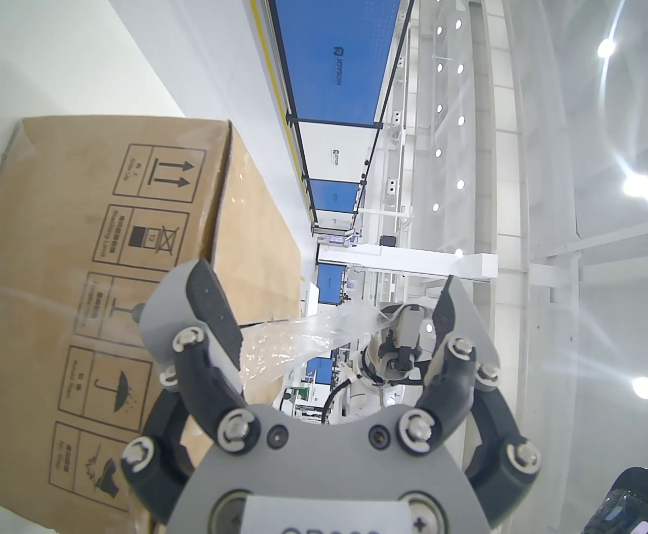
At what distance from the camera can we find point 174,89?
105.2 centimetres

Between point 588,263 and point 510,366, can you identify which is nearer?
point 588,263

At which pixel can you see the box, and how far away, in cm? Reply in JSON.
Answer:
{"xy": [127, 212], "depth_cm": 12.7}

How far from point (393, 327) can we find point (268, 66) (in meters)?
2.566

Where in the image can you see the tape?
[314,335]

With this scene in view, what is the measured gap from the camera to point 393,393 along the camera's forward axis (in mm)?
353

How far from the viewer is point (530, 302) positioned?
4.842 meters

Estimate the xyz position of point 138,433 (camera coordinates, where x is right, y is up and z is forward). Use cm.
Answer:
(-9.0, -7.8, 10.6)

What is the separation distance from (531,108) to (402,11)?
5042 millimetres

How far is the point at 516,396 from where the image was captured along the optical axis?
15.692 ft

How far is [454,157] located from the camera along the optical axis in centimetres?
614.4

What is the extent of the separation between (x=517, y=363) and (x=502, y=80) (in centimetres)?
616.9

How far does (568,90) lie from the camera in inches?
151.58

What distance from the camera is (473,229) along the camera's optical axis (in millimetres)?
5592

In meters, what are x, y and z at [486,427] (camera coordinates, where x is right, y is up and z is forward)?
(0.047, -0.049, 0.070)

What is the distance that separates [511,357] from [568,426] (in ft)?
4.837

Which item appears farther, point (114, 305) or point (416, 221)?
point (416, 221)

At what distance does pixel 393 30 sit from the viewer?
1.740 metres

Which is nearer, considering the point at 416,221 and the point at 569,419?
the point at 569,419
